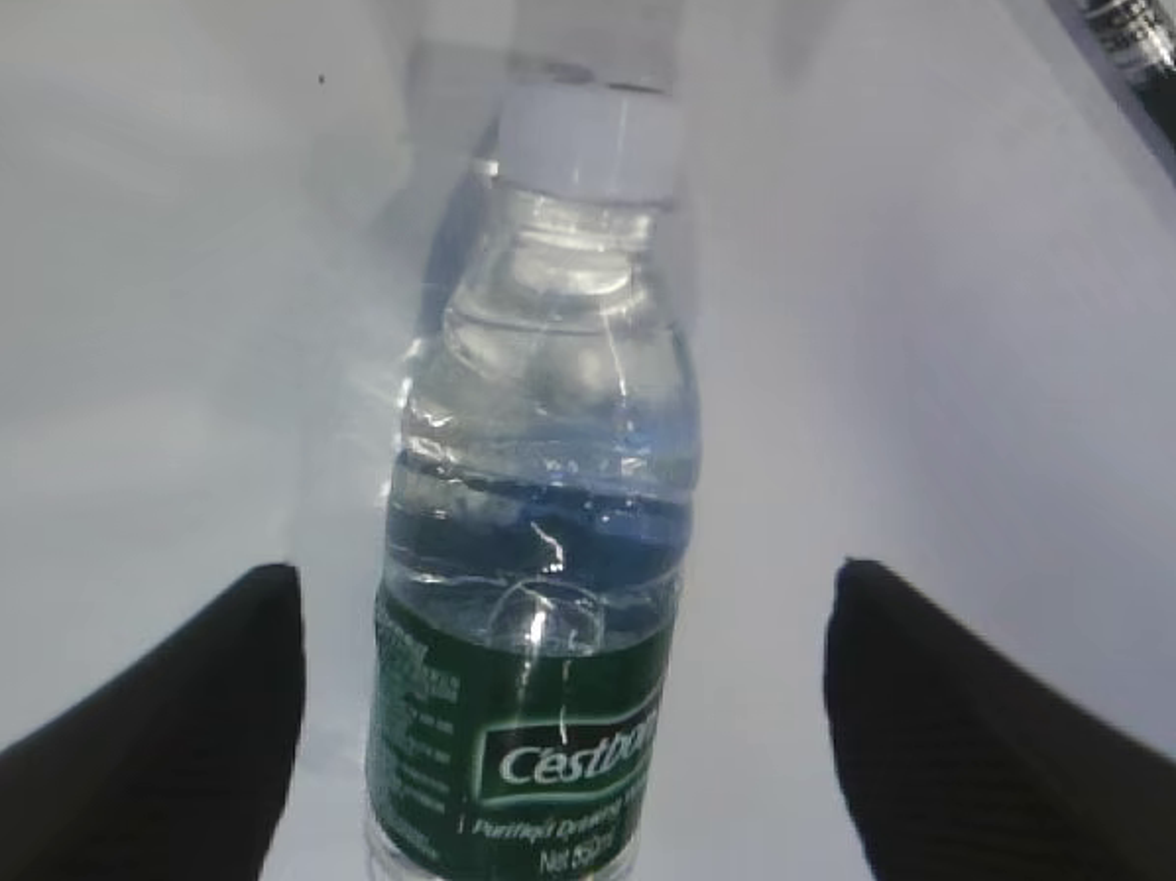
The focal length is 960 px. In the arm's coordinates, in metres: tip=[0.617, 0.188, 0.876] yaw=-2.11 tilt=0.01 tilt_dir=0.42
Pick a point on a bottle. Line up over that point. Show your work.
Bottle: pixel (549, 463)
Going straight down, the gripper lands at: (565, 464)
Offset right in the picture ≈ -0.004 m
Offset up in the picture ≈ 0.000 m
Picture right, in the arm's axes = (cos(yaw), sin(yaw)) = (cos(-2.11), sin(-2.11)) = (-0.513, -0.858)
Picture up, in the arm's axes = (-sin(yaw), cos(yaw)) = (0.858, -0.513)
Move = offset right × picture right + offset up × picture up = -0.004 × (-0.513, -0.858) + 0.000 × (0.858, -0.513) = (0.002, 0.003) m
Goal = tip + move = (0.617, 0.188) + (0.002, 0.003) = (0.619, 0.191) m
Distance to move = √(0.002² + 0.003²) = 0.004 m
Already lined up (within 0.02 m)? 0.004 < 0.02, so yes
